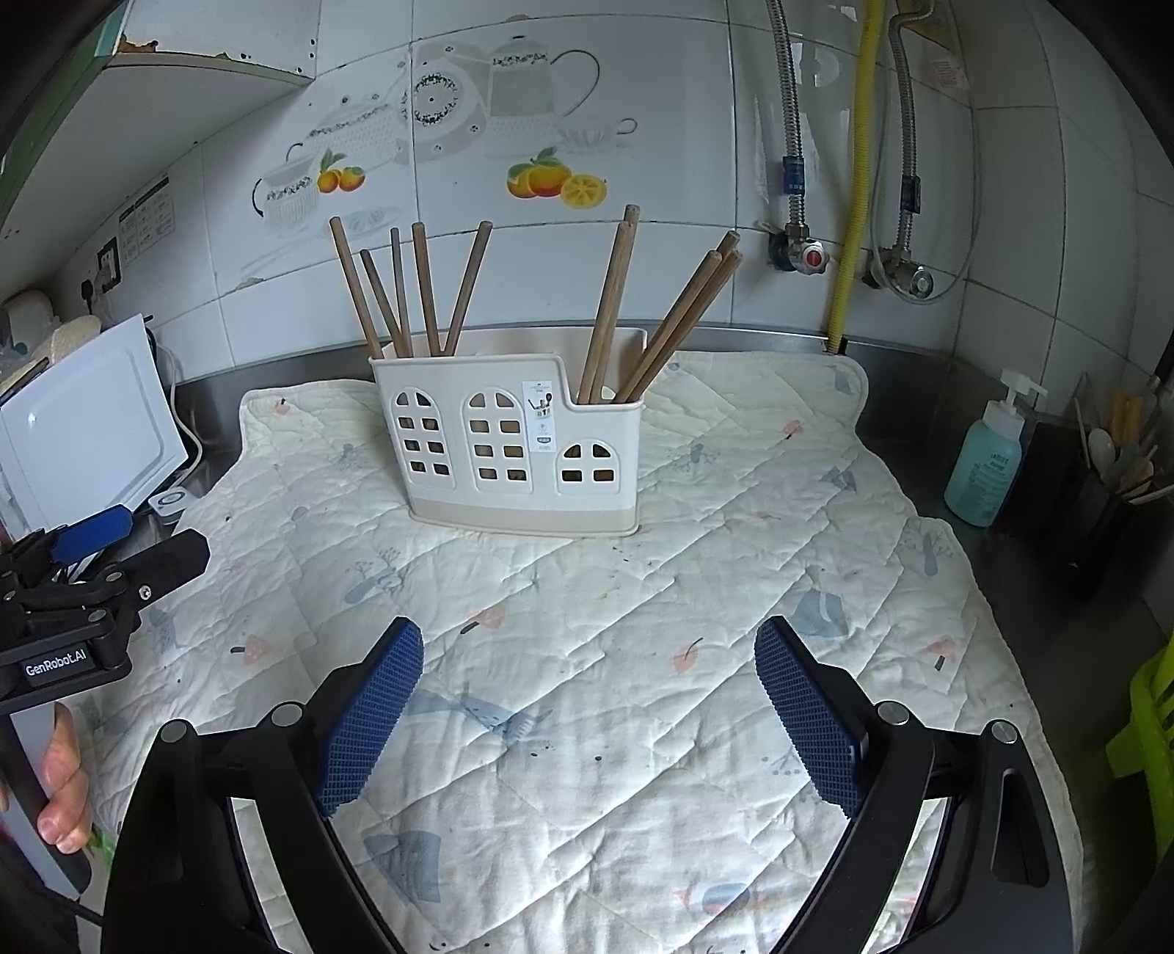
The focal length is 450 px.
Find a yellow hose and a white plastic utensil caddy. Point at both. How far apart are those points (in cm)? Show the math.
Yellow hose: at (862, 160), depth ≈ 28.4 cm
White plastic utensil caddy: at (495, 445), depth ≈ 30.7 cm
Gap across the image ≈ 44.5 cm
Depth gap = 30.7 - 28.4 = 2.3 cm
Total distance = √(gap across the image² + depth gap²) = √(44.5² + 2.3²) = 44.6 cm
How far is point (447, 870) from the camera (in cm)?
14.7
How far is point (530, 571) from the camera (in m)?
0.314
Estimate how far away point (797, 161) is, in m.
0.304
